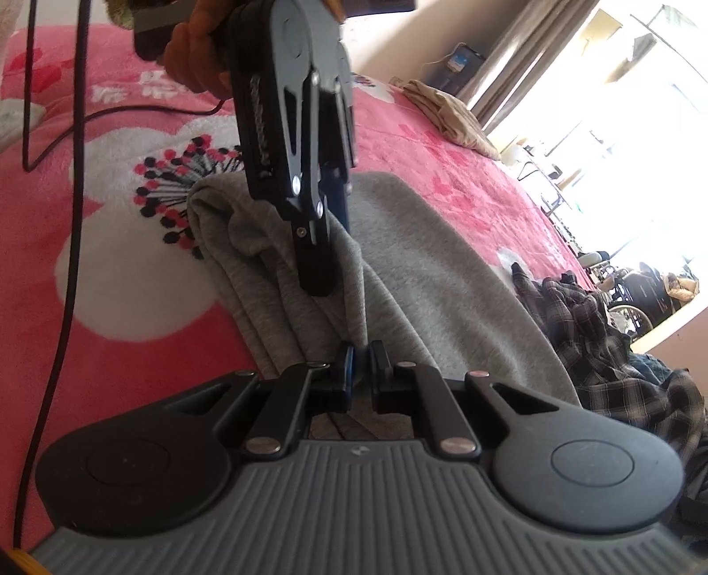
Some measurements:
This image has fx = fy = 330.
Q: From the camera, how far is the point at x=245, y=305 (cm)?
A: It's 17.3 centimeters away.
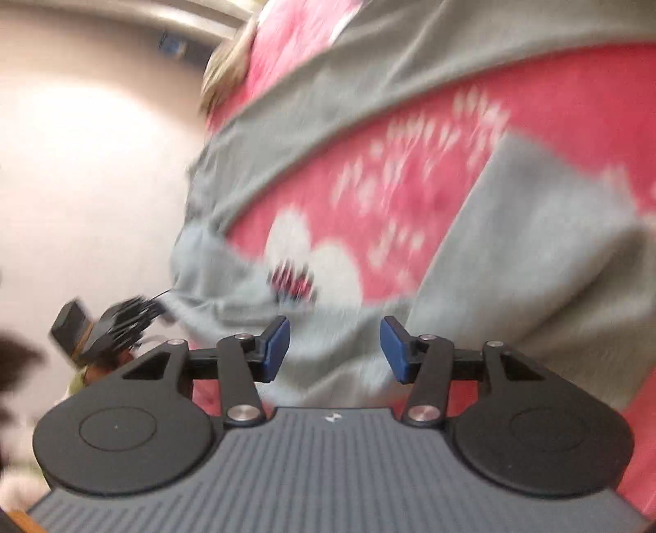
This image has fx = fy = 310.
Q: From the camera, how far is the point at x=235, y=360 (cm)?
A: It's 8.6 centimeters away.
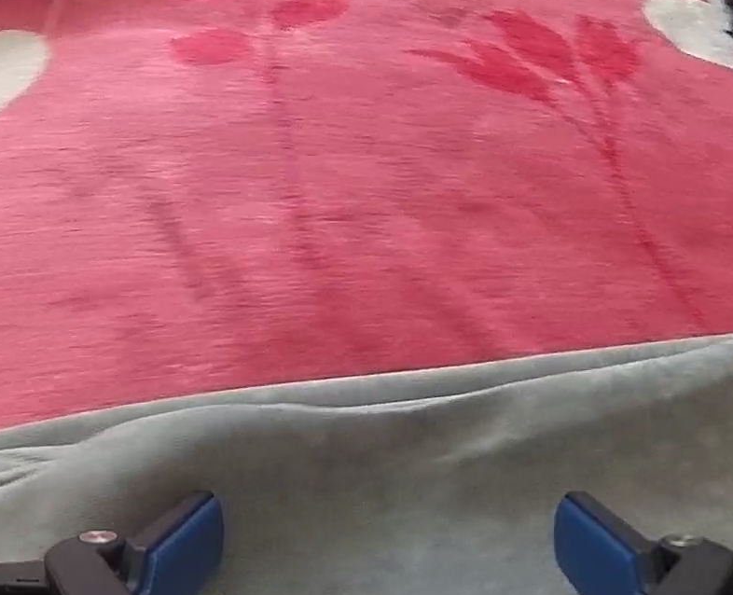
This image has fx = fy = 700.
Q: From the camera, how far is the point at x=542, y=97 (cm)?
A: It's 31.4 centimeters away.
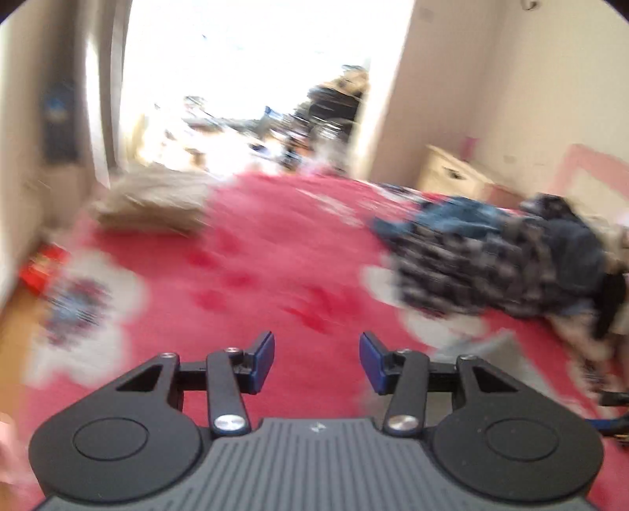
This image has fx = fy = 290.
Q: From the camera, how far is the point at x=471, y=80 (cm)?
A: It's 156.0 centimeters away.
